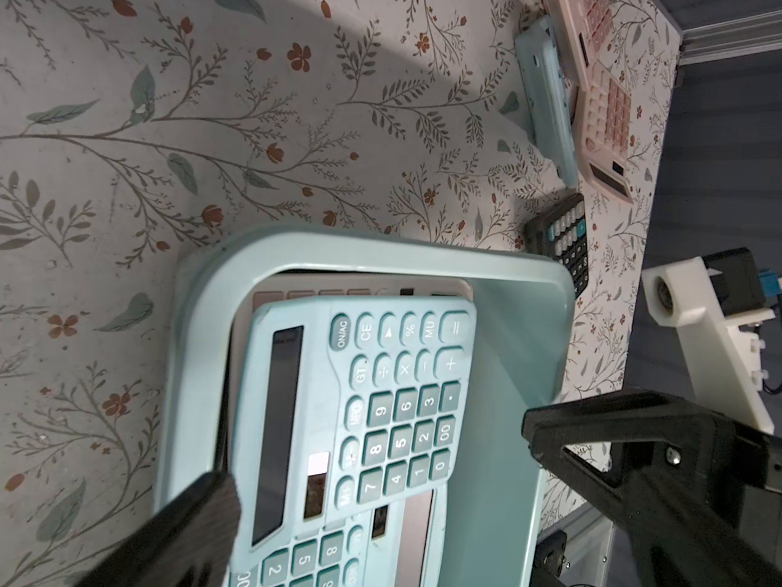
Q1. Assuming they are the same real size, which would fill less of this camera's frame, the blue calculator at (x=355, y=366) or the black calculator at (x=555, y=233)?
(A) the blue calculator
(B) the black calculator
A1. B

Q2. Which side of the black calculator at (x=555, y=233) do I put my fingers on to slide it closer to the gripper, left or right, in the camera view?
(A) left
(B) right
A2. B

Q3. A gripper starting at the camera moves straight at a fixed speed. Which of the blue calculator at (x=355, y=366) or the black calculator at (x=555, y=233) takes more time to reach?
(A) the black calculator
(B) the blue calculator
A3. A

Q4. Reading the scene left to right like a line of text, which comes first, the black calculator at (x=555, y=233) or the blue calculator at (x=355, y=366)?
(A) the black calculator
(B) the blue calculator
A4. B

